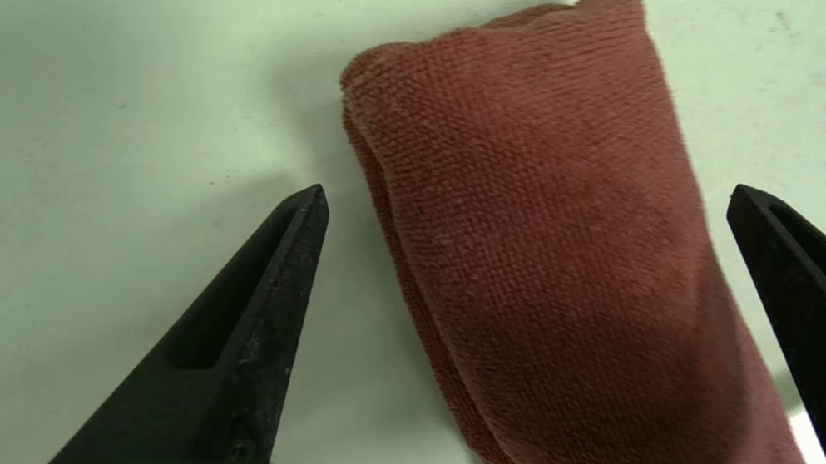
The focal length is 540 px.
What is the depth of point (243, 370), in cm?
7.7
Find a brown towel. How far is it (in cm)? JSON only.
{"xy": [512, 118], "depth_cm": 8.5}
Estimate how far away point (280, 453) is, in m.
0.143
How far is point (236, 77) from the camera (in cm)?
13.5
